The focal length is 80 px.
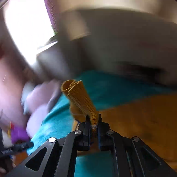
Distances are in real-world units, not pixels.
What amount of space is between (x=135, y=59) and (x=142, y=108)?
0.132m

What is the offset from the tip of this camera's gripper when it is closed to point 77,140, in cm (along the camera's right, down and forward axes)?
(-1.8, 0.5, -5.9)

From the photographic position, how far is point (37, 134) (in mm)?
214

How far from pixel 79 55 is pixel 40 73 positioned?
728mm

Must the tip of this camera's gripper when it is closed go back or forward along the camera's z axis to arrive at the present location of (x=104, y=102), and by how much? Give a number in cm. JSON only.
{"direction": "forward", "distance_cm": 12.2}

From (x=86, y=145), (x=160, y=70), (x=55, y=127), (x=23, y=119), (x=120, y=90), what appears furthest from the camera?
(x=23, y=119)

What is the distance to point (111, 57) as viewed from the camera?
0.795 feet

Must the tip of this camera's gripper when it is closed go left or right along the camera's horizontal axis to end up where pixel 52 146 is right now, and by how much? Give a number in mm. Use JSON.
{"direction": "left", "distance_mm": 38}

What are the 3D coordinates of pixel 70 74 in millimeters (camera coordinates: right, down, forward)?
(-92, -71, 412)

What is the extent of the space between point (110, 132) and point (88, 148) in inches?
1.05

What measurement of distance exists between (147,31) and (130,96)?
18.9 centimetres

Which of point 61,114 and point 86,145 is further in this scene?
point 61,114

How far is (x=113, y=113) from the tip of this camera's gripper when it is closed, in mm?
104

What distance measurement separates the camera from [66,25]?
24.7 cm

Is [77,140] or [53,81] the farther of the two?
[53,81]

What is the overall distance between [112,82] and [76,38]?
0.712ft

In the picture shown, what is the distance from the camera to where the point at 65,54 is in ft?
1.122

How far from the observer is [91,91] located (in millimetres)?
293

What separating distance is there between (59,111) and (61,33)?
0.294 m

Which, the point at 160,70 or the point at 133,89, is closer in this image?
the point at 160,70

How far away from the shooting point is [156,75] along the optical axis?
0.176 meters

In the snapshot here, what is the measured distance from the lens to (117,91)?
0.264 m

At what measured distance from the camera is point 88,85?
1.043 ft

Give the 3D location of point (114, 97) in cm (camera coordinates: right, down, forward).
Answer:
(8.2, 2.7, 25.2)

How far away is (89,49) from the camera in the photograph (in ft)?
0.921

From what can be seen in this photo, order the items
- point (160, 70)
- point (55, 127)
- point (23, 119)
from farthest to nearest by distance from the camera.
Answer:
point (23, 119)
point (55, 127)
point (160, 70)

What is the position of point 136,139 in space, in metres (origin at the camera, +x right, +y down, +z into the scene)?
(0.045, 0.048, 0.060)
